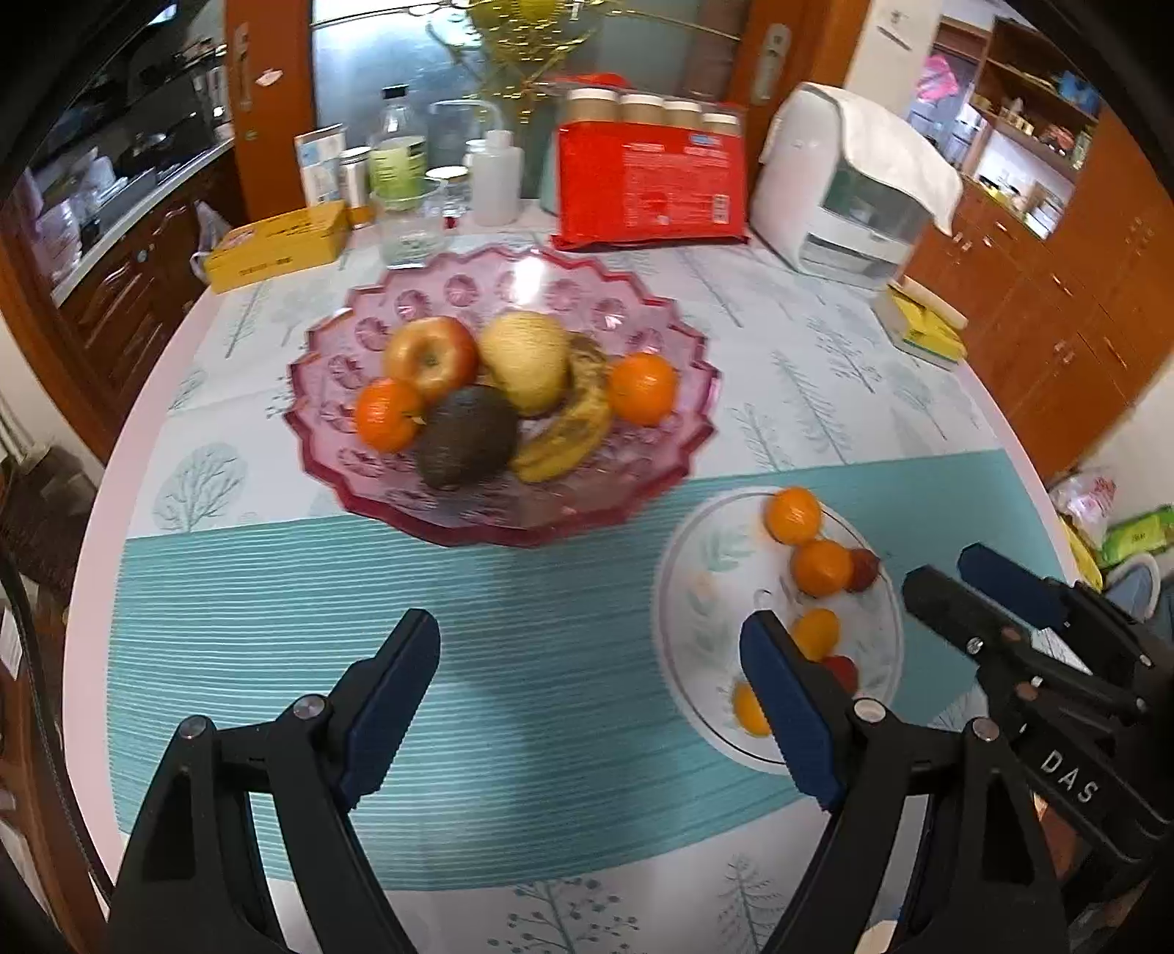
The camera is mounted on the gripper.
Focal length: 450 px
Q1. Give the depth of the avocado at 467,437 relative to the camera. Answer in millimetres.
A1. approximately 240 millimetres

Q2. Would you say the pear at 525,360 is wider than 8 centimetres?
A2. nope

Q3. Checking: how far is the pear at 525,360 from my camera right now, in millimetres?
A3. approximately 267 millimetres

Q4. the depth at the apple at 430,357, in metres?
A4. approximately 0.268 metres

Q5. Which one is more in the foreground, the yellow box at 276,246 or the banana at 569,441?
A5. the banana

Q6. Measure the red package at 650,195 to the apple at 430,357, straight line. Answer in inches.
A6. approximately 14.2 inches

